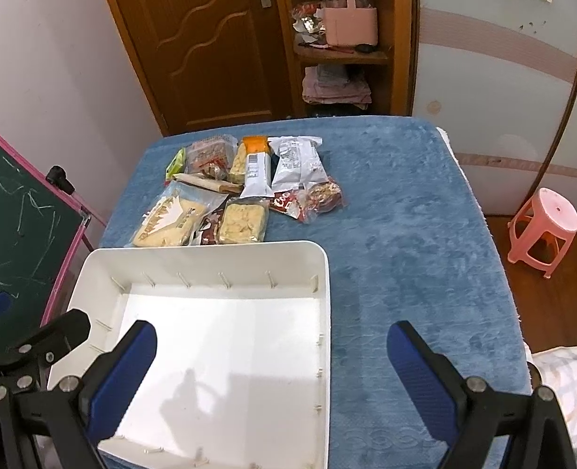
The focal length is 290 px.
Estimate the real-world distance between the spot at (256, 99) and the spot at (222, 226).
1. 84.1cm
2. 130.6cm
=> 2
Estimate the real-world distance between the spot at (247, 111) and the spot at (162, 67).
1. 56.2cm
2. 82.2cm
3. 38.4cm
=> 1
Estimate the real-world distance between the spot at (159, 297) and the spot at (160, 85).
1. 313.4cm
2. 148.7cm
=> 2
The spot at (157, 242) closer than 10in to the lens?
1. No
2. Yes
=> 1
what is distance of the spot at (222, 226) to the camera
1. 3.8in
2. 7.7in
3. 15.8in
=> 3
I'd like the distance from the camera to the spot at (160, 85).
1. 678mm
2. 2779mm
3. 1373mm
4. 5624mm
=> 3
